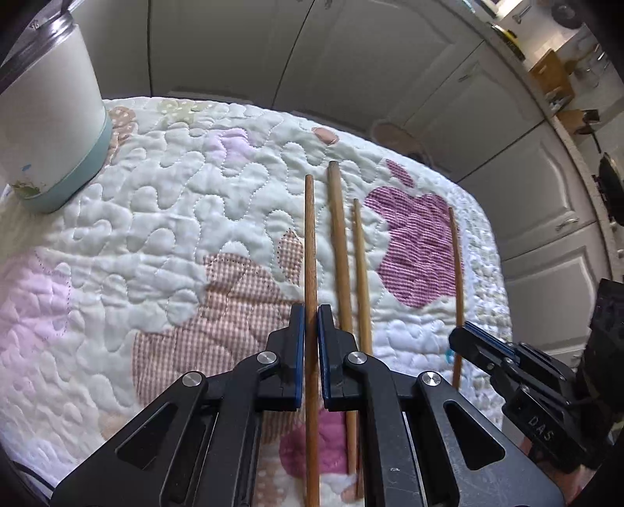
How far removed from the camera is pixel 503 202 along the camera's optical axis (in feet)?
2.471

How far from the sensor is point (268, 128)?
175 millimetres

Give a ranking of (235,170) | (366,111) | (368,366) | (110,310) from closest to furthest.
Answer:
(368,366) < (110,310) < (235,170) < (366,111)

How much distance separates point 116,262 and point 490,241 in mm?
390

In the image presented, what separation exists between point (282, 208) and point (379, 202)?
8.8 cm

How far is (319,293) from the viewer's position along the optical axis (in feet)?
0.502

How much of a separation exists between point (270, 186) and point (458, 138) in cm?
94.2

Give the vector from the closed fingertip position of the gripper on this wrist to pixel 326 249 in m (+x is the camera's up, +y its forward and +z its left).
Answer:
(0.039, 0.034, -0.012)

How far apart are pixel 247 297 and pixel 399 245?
0.413ft

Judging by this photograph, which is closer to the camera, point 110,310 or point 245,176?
point 110,310

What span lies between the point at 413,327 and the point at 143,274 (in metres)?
0.192

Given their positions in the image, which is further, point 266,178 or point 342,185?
point 342,185

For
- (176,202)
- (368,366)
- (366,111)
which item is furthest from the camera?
(366,111)

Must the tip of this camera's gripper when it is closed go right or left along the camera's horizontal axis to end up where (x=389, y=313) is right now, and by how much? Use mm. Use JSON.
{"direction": "right", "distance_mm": 60}

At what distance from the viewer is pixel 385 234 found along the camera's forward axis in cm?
18.7

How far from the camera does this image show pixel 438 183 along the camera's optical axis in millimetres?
231

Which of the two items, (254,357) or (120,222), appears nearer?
(254,357)

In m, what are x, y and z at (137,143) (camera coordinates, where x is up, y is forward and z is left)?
(0.087, 0.137, 0.134)

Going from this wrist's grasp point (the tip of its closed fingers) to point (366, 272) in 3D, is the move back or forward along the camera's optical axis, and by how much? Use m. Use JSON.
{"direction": "forward", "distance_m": 0.040}

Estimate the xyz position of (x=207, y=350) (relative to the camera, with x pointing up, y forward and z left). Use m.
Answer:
(-0.053, 0.119, 0.057)

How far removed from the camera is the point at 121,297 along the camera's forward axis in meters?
0.108

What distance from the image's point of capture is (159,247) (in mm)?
125

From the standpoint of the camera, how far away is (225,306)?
0.131m

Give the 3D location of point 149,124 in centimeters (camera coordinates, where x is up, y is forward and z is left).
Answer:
(10.8, 14.5, 13.2)

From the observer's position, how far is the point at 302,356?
84 millimetres

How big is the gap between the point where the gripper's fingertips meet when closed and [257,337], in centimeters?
3.2

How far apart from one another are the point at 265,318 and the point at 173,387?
0.257 feet
